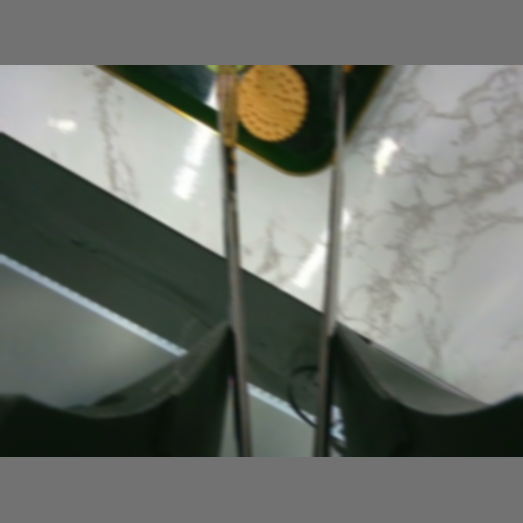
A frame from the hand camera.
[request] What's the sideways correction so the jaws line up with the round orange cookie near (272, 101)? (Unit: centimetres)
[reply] Left by 0.6cm
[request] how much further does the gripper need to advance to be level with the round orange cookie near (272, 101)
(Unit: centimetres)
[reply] About 15.7cm
